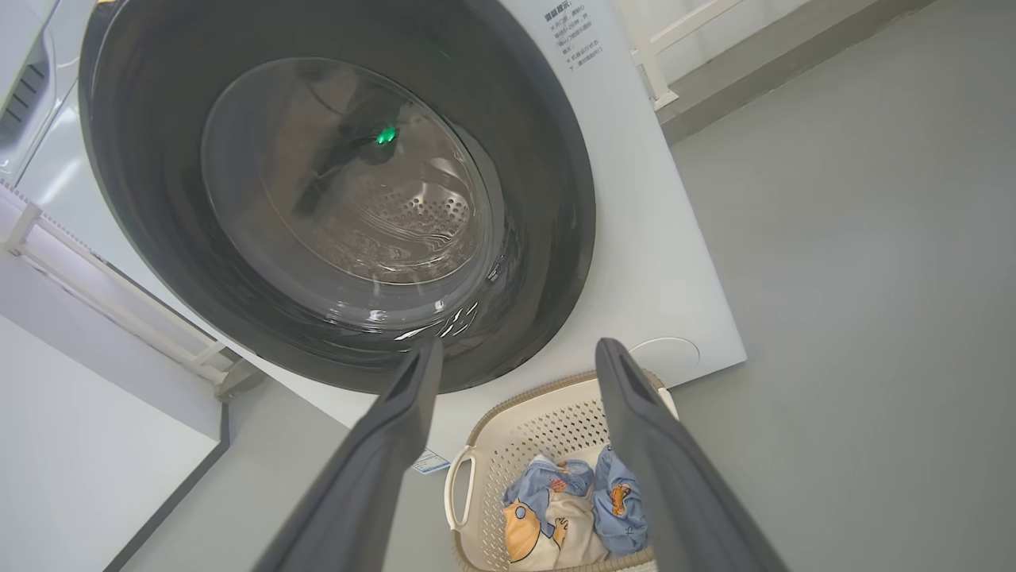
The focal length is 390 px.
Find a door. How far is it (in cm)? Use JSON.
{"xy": [334, 191], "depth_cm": 42.8}
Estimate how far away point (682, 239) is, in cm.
41.3
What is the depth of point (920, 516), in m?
0.345
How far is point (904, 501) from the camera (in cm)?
35.9
